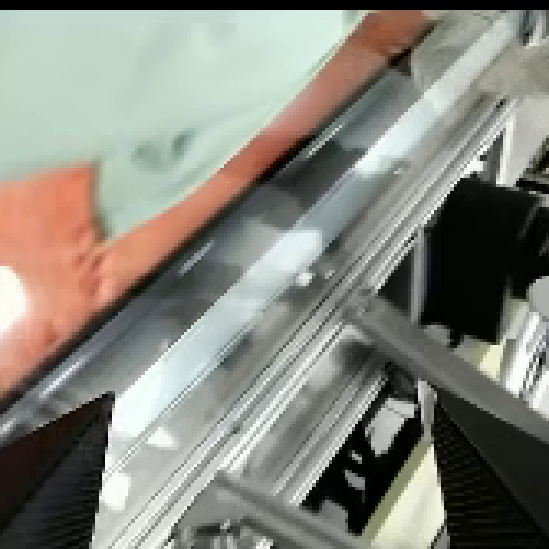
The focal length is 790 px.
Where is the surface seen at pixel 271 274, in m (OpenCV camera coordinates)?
(-0.002, 0.000, 0.473)

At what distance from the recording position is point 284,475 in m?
0.607

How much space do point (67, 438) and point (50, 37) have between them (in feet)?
0.682

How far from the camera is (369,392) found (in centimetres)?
67.8

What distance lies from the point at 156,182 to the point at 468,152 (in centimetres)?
41.9

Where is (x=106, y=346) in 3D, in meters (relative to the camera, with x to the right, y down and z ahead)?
(-0.079, 0.034, 0.369)

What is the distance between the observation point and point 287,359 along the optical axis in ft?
1.711

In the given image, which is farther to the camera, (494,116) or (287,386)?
(494,116)

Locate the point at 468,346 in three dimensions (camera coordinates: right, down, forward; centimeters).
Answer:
(18.6, 7.0, 75.9)

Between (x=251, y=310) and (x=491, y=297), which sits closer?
(x=251, y=310)

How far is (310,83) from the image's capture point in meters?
0.473

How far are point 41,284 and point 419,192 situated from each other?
0.401m

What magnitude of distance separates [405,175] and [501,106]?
21.0 centimetres

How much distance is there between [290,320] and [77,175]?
0.770 ft

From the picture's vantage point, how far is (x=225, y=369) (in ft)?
1.520

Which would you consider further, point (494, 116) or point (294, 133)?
point (494, 116)

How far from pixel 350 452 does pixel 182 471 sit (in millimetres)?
275

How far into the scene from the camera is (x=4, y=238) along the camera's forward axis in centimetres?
30.1

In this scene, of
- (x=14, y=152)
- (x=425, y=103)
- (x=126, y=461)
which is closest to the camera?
(x=14, y=152)

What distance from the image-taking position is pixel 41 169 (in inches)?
11.94

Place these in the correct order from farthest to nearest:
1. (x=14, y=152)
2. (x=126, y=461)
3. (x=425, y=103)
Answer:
(x=425, y=103), (x=126, y=461), (x=14, y=152)

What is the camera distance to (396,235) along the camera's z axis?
62.2cm

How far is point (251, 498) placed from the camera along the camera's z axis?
0.445 meters
